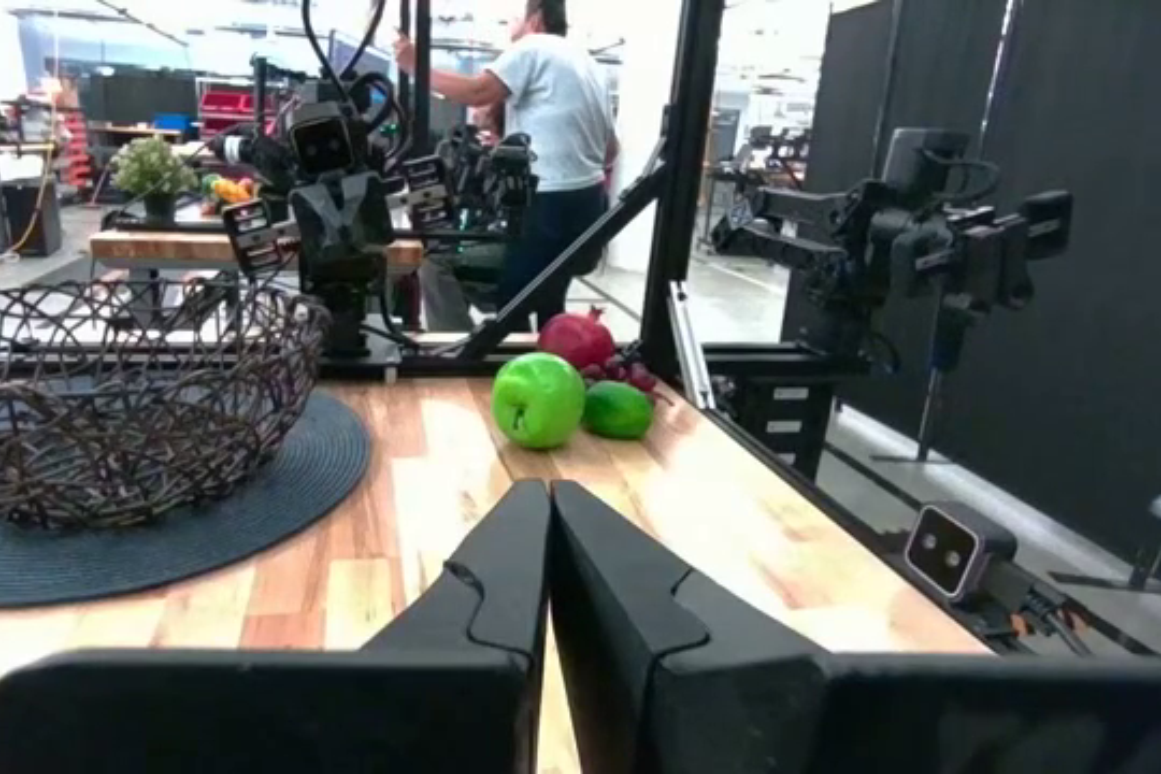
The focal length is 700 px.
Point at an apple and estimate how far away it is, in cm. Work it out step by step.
Location: (540, 388)
Opposite edges: (538, 353), (538, 448)
Size in pixels = 448 - 353 = 95 px
Physical size ~ 7.9 cm
Depth = focal length * physical size / size in pixels = 700 * 7.9 / 95 = 58.2 cm
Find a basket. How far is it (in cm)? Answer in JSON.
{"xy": [82, 405], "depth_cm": 37.6}
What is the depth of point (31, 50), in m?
4.728
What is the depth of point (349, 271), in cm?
71.1
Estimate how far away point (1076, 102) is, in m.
2.046
